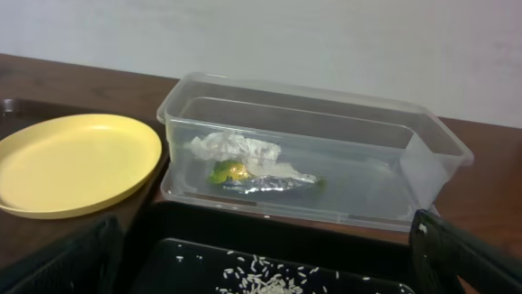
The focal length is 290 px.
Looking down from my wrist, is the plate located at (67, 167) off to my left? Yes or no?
Yes.
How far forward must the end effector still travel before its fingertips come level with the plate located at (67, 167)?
22.0 cm.
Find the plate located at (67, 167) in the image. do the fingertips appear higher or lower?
Lower.
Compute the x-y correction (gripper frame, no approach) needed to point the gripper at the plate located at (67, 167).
Left 22.8 cm and down 11.0 cm.
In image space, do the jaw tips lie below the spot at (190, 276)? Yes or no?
No.
